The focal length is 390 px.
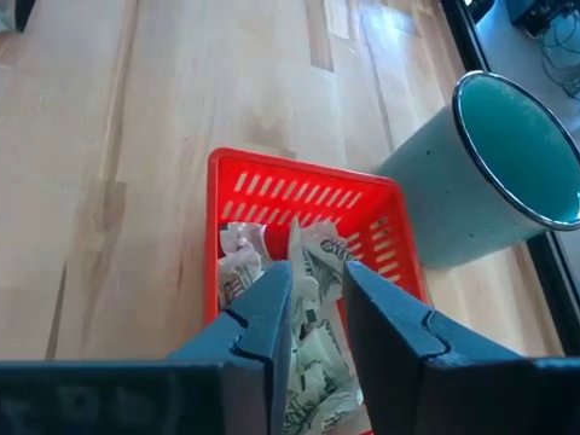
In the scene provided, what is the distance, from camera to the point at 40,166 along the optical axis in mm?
205

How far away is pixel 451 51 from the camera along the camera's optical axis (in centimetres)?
45.2

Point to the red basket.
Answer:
[266,181]

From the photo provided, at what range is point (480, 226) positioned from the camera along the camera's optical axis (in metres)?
0.230

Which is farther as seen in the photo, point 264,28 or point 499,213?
point 264,28

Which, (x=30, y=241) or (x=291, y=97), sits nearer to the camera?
(x=30, y=241)

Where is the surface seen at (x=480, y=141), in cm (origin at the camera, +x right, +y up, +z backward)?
(13.0, 5.2, -26.9)

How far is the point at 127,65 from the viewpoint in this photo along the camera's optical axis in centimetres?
25.5

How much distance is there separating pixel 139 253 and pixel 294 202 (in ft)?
0.289

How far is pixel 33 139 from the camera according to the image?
0.209 metres

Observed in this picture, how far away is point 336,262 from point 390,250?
0.103ft

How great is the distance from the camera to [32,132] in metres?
0.210

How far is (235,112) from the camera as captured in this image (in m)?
0.276

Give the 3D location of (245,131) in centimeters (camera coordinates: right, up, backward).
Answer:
(-3.1, 6.0, -27.3)

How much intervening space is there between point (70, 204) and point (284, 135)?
0.147 meters

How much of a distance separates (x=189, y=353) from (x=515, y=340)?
30.7 centimetres

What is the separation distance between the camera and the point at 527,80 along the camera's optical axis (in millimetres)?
2571

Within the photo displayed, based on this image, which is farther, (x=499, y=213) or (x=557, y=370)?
(x=499, y=213)
